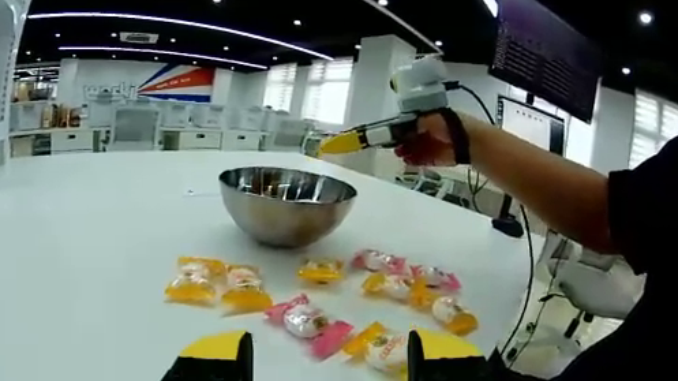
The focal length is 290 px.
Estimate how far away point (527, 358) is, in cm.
103.9
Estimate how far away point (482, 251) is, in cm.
49.4
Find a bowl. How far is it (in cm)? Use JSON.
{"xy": [287, 204], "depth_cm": 32.1}
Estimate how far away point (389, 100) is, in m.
4.27
